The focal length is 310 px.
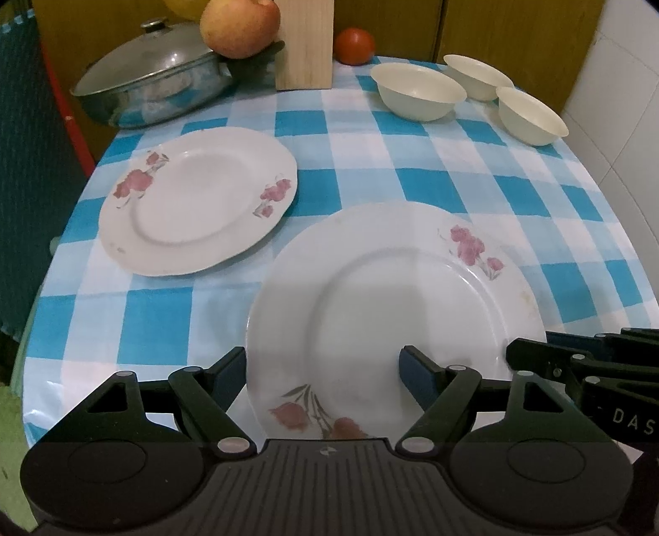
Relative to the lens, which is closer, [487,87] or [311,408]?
[311,408]

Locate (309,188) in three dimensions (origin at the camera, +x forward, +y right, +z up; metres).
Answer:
(0.255, -0.016, 0.066)

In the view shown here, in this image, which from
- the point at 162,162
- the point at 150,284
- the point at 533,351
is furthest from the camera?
the point at 162,162

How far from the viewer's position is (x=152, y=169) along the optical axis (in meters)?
0.250

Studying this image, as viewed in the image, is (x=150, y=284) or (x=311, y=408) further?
(x=150, y=284)

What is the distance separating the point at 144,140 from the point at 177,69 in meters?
0.097

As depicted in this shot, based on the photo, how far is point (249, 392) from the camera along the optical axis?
0.131 meters

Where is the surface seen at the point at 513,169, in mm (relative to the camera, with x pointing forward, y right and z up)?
(296, 207, 113)

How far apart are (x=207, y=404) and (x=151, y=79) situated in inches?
12.54

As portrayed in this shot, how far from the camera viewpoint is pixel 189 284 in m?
0.201

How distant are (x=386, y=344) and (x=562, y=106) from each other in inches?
29.90

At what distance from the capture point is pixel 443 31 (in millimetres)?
404

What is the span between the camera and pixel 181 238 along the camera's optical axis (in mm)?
213

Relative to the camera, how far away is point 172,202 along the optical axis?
0.765 feet

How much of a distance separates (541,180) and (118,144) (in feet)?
1.656

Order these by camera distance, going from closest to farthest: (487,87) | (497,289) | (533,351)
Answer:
(533,351)
(497,289)
(487,87)

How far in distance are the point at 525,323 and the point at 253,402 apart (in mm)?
156

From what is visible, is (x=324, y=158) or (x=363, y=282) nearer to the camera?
(x=363, y=282)

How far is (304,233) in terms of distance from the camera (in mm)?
170

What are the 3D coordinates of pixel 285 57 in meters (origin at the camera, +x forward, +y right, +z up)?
(0.317, -0.053, 0.259)

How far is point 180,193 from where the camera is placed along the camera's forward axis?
0.239 m

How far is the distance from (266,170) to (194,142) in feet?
0.308

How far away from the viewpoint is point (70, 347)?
16.6cm
